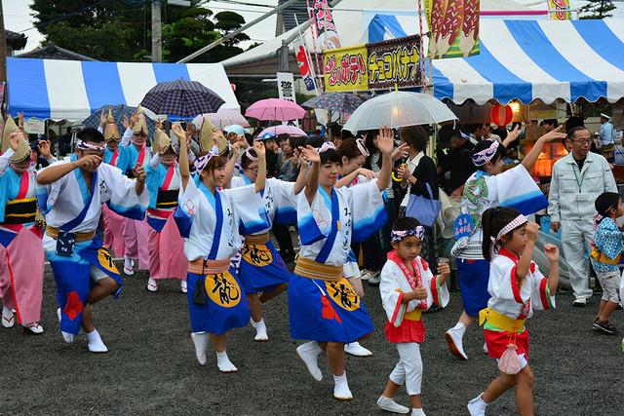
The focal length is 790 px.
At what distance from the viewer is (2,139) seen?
6.55m

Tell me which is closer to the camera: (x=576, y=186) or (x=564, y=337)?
(x=564, y=337)

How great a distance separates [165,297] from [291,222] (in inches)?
89.4

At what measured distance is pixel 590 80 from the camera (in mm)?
10117

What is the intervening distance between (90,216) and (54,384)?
4.31 feet

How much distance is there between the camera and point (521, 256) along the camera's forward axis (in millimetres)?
4090

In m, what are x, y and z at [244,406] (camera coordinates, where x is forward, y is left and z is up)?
(4.72, 0.41, -1.19)

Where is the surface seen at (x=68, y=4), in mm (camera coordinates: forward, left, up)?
(35125, 10872, 9108)

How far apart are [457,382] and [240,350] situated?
1.74m

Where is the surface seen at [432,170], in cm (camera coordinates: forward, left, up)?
(716, -110, 34)

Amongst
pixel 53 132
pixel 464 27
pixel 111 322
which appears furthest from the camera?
pixel 53 132

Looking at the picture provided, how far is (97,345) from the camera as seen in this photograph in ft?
19.7

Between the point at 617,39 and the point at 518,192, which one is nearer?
the point at 518,192

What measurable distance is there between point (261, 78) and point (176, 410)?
14.4 m

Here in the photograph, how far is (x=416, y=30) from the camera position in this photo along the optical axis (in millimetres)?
11086

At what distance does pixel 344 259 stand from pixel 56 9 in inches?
1324

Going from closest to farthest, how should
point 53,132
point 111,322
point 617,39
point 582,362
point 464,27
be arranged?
point 582,362 → point 111,322 → point 464,27 → point 617,39 → point 53,132

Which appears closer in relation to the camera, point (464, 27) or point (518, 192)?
point (518, 192)

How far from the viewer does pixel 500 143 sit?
6.06 metres

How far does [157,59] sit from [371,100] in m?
12.1

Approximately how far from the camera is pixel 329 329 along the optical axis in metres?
4.71

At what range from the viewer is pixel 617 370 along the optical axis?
18.0ft

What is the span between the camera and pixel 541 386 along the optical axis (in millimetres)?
5125
